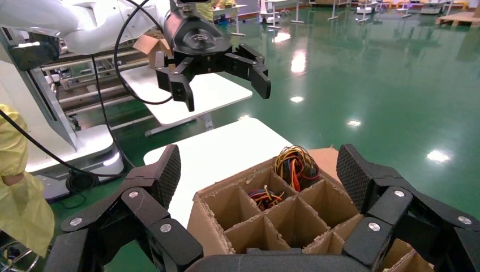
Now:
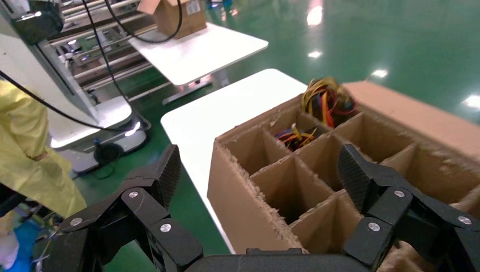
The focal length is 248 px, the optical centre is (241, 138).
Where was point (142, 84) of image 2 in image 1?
[126, 113]
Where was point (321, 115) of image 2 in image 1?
[290, 178]
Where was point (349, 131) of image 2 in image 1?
[312, 195]
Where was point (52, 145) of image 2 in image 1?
[26, 168]
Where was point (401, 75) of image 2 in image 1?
[370, 130]
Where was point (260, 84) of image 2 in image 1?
[241, 132]
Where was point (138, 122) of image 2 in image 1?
[117, 153]
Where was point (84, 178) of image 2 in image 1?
[52, 206]
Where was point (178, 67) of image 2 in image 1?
[166, 107]
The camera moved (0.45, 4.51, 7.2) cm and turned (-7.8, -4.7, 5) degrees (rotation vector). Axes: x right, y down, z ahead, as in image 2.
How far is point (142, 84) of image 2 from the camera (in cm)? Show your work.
In image 1: (126, 113)
Lens distortion: small
Without the rotation = (126, 113) rotated by (7.8, 4.7, -5) degrees = (145, 89)
Shift in y = 89 - 84 = 5 px, too small to triangulate
Depth by eye ≈ 282.2 cm
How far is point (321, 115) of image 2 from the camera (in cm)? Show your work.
In image 1: (290, 178)
Lens distortion: small
Without the rotation = (290, 178) rotated by (7.8, 4.7, -5) degrees = (313, 139)
Shift in y = 139 - 115 = 24 px
Pixels from centre = 139 - 138 = 1 px
Depth = (focal length · move down - pixels from centre · move ahead) / shift = (248 · 4.51 - 1 · 7.2) / 24 = (1118.48 - 7.2) / 24 = 1111.28 / 24 = 46.3 cm
